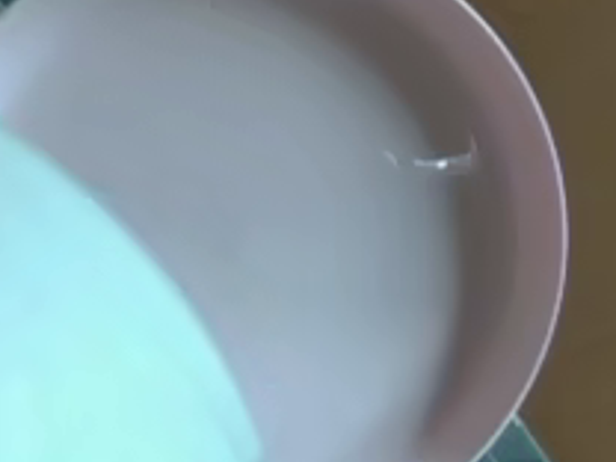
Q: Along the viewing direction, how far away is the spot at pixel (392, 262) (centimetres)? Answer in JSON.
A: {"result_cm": 29.6}
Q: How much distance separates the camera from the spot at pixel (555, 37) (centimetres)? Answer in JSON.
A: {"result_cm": 74.0}
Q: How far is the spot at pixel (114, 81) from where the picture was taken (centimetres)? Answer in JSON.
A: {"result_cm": 26.8}
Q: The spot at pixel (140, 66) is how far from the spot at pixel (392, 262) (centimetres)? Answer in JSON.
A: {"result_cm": 9.6}
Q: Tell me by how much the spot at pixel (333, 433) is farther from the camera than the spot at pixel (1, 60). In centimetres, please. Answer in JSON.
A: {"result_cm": 4.5}
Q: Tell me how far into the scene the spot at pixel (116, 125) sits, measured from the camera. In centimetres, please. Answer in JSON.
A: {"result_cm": 27.3}
